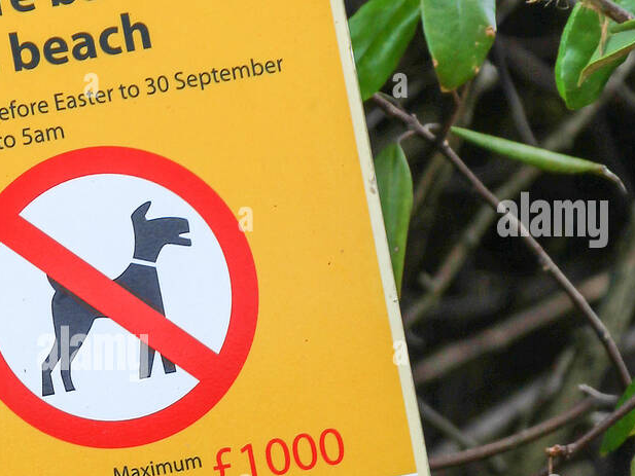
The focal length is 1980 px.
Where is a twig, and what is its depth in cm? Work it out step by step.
Position in the image: (520, 226)
Endpoints: (385, 95), (631, 378)
Span in pixels = √((631 - 385)² + (378 - 95)²) = 375 px
Physical span ≈ 17.7 cm
Distance = focal length × physical span / span in pixels = 1980 × 17.7 / 375 = 93.5 cm
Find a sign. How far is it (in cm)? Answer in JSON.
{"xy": [107, 301], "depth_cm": 71.3}
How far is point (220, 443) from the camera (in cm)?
71.4
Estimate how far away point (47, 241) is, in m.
0.711
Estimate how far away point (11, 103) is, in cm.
71.0
